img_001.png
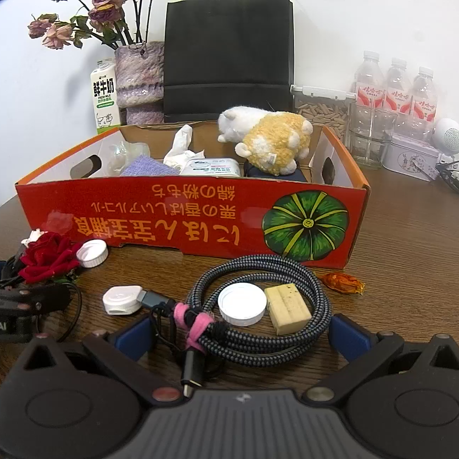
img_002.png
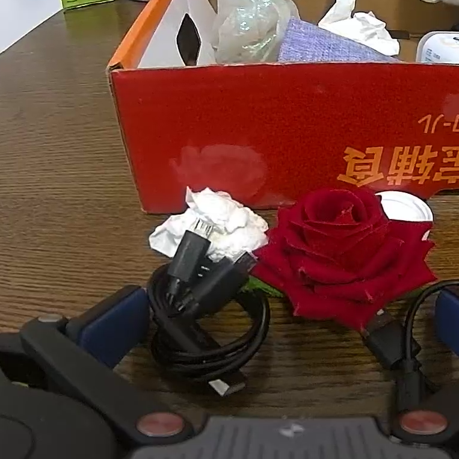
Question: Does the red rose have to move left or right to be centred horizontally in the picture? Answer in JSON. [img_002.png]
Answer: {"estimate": "left"}

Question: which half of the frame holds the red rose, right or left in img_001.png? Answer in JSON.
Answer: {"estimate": "left"}

